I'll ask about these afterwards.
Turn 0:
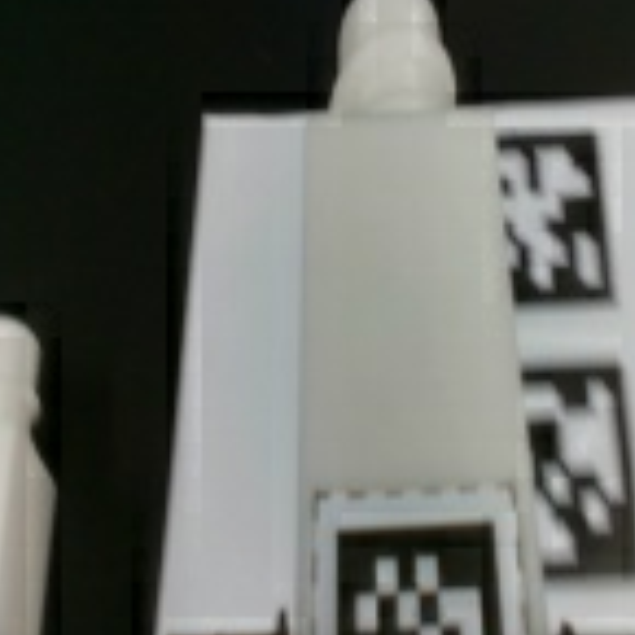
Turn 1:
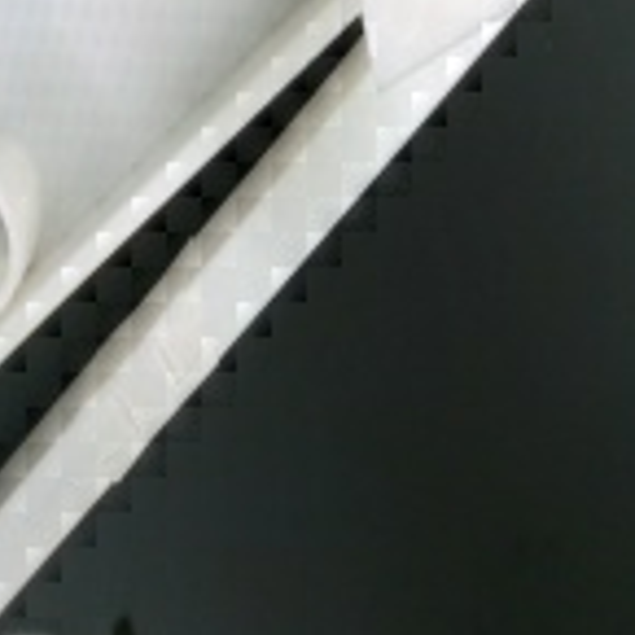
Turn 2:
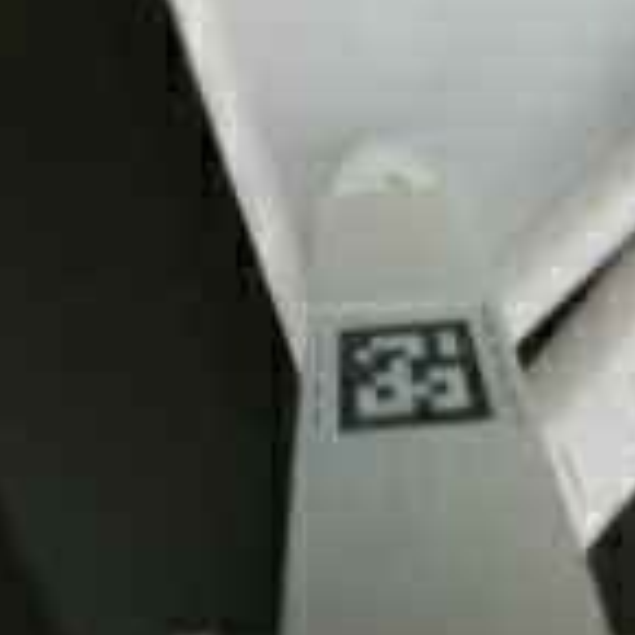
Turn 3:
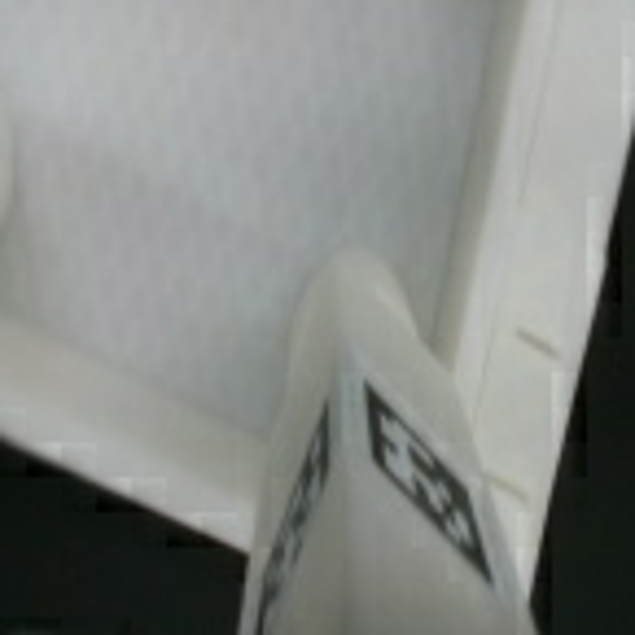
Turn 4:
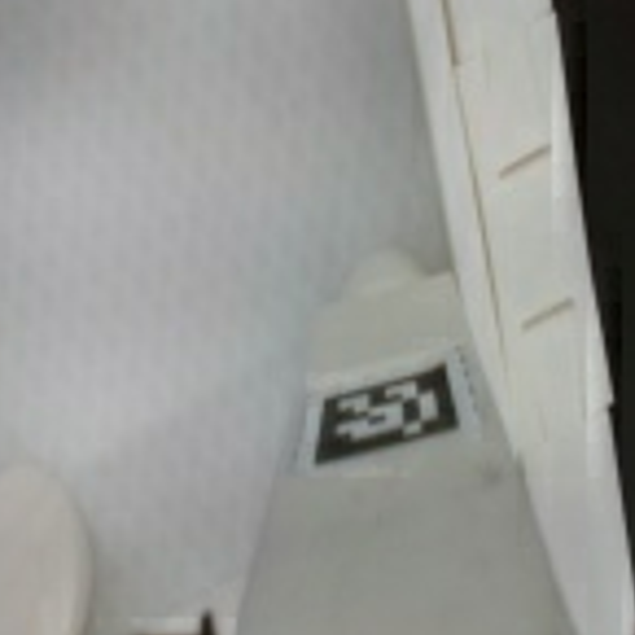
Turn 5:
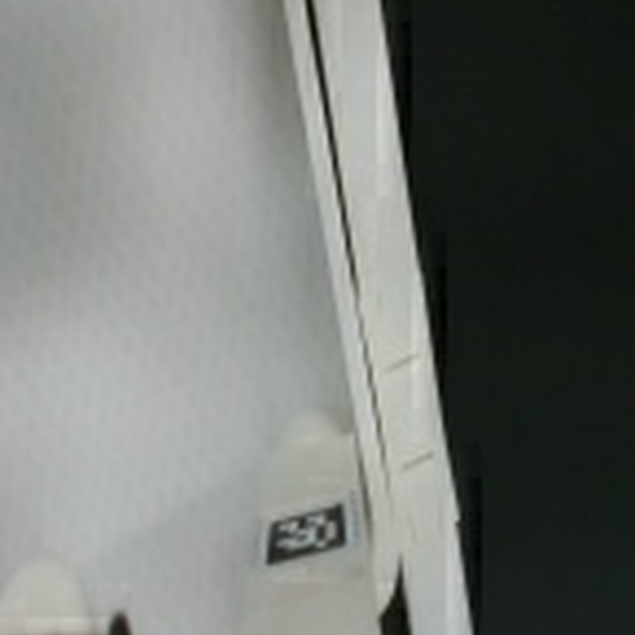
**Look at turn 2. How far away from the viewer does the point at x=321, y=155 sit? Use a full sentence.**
The point at x=321, y=155 lies at roughly 7.4 inches from the camera.

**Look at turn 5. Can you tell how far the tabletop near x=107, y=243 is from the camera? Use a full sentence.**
The tabletop near x=107, y=243 is at a depth of 9.9 inches.

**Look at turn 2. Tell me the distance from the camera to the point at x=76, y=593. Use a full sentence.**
The distance between the camera and the point at x=76, y=593 comes out to 8.2 inches.

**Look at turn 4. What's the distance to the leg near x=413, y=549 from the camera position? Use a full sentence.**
The range from the camera to the leg near x=413, y=549 is 2.7 inches.

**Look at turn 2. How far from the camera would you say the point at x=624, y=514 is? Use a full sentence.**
The z-distance from the camera to the point at x=624, y=514 is 7.8 inches.

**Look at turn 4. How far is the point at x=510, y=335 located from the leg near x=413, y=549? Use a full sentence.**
Measured in 3D, the distance from the point at x=510, y=335 to the leg near x=413, y=549 is 3.6 inches.

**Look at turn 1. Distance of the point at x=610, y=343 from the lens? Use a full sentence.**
The z-distance from the camera to the point at x=610, y=343 is 12.1 inches.

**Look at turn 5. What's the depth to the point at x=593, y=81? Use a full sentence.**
Measured from the camera, the point at x=593, y=81 is 9.9 inches away.

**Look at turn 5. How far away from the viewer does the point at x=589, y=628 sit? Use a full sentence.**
The depth of the point at x=589, y=628 is 10.5 inches.

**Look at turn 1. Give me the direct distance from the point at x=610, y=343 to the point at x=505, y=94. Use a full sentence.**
Going straight from the point at x=610, y=343 to the point at x=505, y=94 covers 3.4 inches.

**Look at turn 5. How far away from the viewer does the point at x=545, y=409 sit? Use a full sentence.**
The camera sees the point at x=545, y=409 at a depth of 10.2 inches.

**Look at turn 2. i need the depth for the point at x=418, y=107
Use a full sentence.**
The estimated depth of the point at x=418, y=107 from the camera is 7.3 inches.

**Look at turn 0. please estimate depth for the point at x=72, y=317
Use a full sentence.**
Measured from the camera, the point at x=72, y=317 is 10.6 inches away.

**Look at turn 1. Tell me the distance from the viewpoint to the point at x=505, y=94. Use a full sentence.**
The camera is separated from the point at x=505, y=94 by 11.0 inches.

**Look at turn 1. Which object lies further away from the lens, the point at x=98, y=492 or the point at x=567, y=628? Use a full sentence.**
Of the point at x=98, y=492 and the point at x=567, y=628, the one sitting further away is the point at x=567, y=628.

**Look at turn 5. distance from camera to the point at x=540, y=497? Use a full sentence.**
The point at x=540, y=497 sits 10.3 inches from the camera.

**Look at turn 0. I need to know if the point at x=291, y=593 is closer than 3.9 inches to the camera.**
Nope

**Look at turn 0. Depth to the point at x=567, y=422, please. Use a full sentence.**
From the lens, the point at x=567, y=422 is about 9.3 inches away.

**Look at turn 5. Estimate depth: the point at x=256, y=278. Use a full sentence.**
Looking through the camera, the point at x=256, y=278 is about 10.0 inches away.

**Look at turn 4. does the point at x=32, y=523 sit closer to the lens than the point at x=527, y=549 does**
Nope

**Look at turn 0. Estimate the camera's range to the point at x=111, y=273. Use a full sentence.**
From the lens, the point at x=111, y=273 is about 10.8 inches away.

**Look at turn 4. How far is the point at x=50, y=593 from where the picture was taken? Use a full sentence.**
Looking through the camera, the point at x=50, y=593 is about 6.8 inches away.

